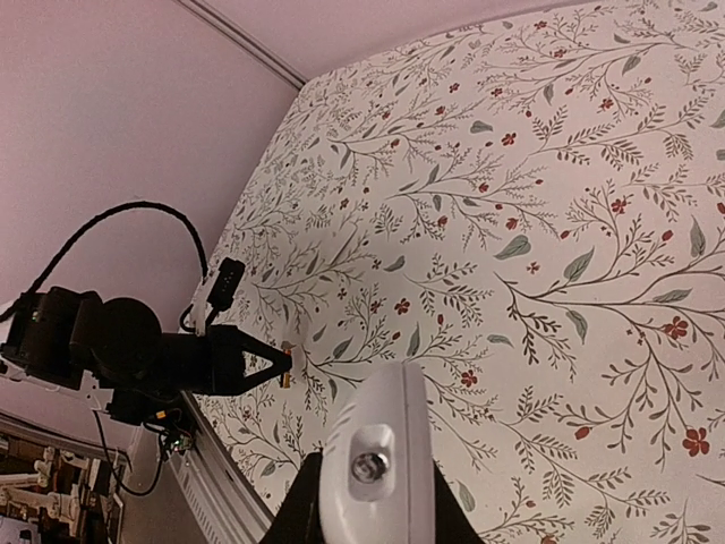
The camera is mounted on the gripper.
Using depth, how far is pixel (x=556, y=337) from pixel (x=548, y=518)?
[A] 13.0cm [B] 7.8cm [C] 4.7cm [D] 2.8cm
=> A
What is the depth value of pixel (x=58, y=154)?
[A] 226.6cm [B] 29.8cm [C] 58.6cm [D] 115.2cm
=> C
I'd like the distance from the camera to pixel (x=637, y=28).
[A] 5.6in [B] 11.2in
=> B
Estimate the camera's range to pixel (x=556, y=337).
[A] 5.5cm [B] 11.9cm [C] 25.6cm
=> C
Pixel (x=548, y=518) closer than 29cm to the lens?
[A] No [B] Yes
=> B
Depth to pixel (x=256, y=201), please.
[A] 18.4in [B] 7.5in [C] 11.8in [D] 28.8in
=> D
